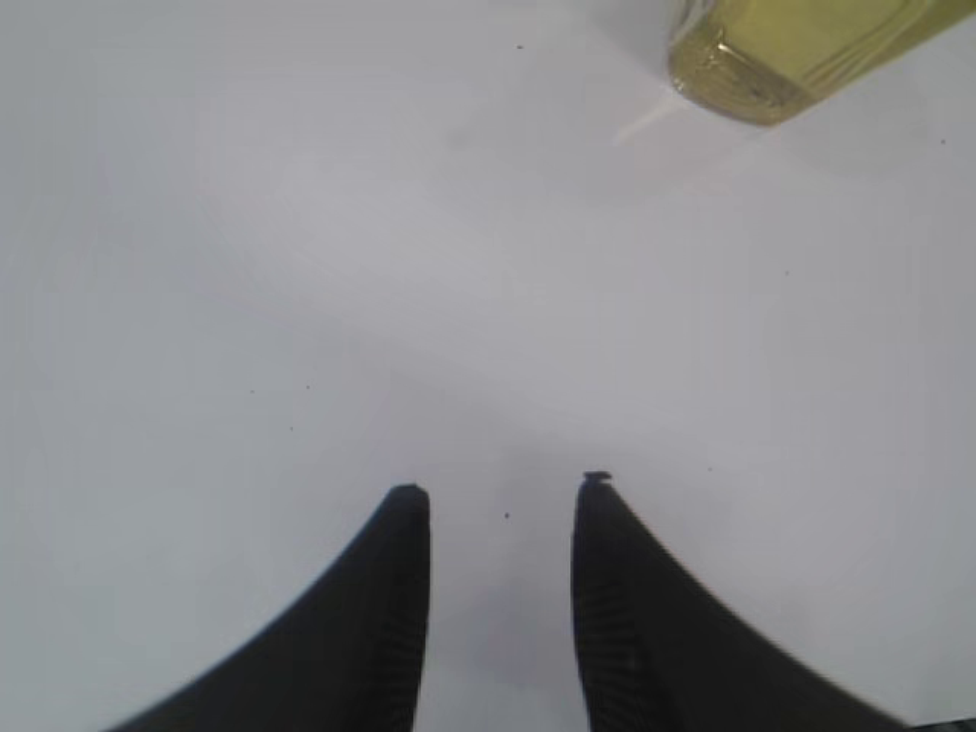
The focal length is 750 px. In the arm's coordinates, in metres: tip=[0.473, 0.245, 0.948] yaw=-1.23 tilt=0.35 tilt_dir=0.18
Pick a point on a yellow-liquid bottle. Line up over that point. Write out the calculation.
Yellow-liquid bottle: pixel (754, 60)
Where the gripper would land: (470, 408)
Error right in the picture ≈ 0.099 m
Error up in the picture ≈ 0.128 m
Picture right, in the arm's axes = (cos(yaw), sin(yaw)) = (cos(-1.23), sin(-1.23)) = (0.334, -0.942)
Picture up, in the arm's axes = (-sin(yaw), cos(yaw)) = (0.942, 0.334)
Move = error right × picture right + error up × picture up = 0.099 × (0.334, -0.942) + 0.128 × (0.942, 0.334) = (0.154, -0.051) m
Target = tip + move = (0.473, 0.245) + (0.154, -0.051) = (0.627, 0.194) m
Distance to move = √(0.154² + (-0.051)²) = 0.162 m
Lined up before the move (within 0.02 m)? 0.162 ≥ 0.02, so no
